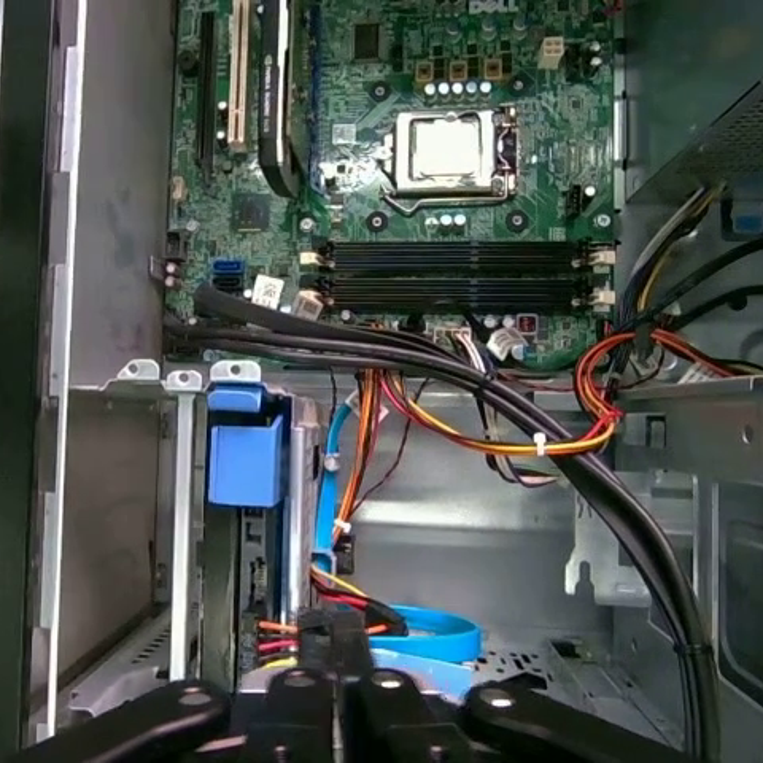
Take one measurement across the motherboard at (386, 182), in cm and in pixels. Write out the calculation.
True size ≈ 24.4 cm
Edges: (170, 180), (612, 185)
Apparent size = √((612 − 170)² + (185 − 180)²) = 442 px
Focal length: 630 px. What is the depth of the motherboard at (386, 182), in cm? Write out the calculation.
Distance = focal length × true size ÷ apparent size = 630 × 24.4 ÷ 442 = 34.8 cm
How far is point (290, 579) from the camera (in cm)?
21.6
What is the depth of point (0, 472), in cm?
20.4
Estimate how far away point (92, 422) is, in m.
0.284
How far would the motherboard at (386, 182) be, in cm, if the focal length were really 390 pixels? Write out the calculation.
Distance = focal length × true size ÷ apparent size = 390 × 24.4 ÷ 442 = 21.5 cm
